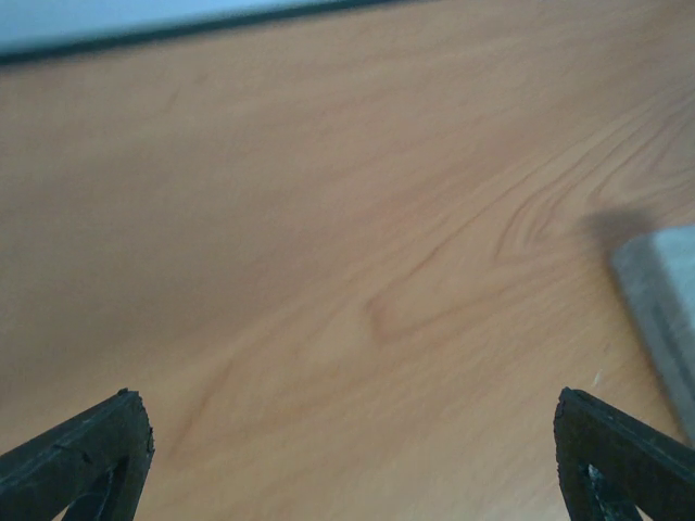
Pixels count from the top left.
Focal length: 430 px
### please estimate depth for the spot at pixel (194,364)
Report lengths in millimeters.
193mm

### Depth order question: does the spot at pixel (558,368) come after the spot at pixel (138,267) going away from the camera?
Yes

### Where along the depth axis is the spot at pixel (338,355), counting from the camera? Report lengths in millimeters.
212mm

### Given the spot at pixel (122,364) and the spot at pixel (337,23), return the one farther from the camera.
The spot at pixel (337,23)

### Depth reading at the spot at pixel (109,234)? Report lengths in millimeters.
204mm

### What distance is there between the spot at pixel (122,364) and the spot at pixel (338,355)? Report lengths in millimeters.
98mm

